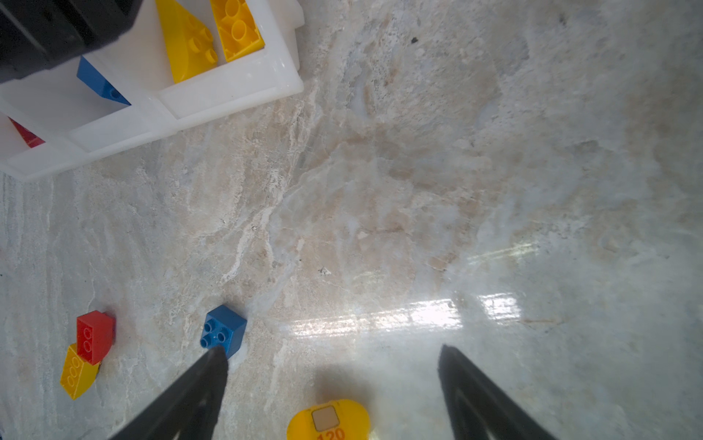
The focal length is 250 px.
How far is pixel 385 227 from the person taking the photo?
0.182m

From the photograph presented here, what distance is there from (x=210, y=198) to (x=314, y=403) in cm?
19.9

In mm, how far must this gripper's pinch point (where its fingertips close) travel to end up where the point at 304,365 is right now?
144

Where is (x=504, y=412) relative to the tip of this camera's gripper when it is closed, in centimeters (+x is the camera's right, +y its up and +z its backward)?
(4.4, 0.6, 3.3)

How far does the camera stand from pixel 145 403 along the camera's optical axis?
0.301 meters

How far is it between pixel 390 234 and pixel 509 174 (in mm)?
82

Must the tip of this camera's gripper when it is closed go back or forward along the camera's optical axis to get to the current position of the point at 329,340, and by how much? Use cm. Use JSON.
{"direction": "forward", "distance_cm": 11.3}

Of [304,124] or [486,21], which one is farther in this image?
[304,124]

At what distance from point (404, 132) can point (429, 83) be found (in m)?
0.032

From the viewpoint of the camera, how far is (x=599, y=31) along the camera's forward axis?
13.3cm

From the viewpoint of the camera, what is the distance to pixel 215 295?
245 millimetres

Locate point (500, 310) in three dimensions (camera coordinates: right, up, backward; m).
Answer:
(0.110, -0.055, -0.162)

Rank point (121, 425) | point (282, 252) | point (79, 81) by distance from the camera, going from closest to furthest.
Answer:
1. point (282, 252)
2. point (79, 81)
3. point (121, 425)

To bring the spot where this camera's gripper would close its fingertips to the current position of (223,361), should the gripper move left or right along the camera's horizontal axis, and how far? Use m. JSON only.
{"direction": "left", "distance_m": 0.041}

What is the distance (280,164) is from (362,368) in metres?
0.170

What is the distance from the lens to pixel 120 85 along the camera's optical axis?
0.568ft

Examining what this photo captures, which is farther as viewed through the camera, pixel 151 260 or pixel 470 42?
pixel 151 260

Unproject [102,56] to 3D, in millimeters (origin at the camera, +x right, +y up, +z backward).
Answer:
(-147, 98, -157)

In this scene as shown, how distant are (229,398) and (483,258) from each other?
268mm

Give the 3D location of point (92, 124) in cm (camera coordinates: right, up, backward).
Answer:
(-20.8, 7.7, -21.2)

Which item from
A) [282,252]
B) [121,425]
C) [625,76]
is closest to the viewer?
[625,76]

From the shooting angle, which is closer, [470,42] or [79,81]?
[470,42]

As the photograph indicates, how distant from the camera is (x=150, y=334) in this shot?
285 millimetres

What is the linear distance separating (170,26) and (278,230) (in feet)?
0.540

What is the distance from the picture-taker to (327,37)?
18.2 centimetres

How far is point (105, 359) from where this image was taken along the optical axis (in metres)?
0.320

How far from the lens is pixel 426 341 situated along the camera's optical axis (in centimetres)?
18.0
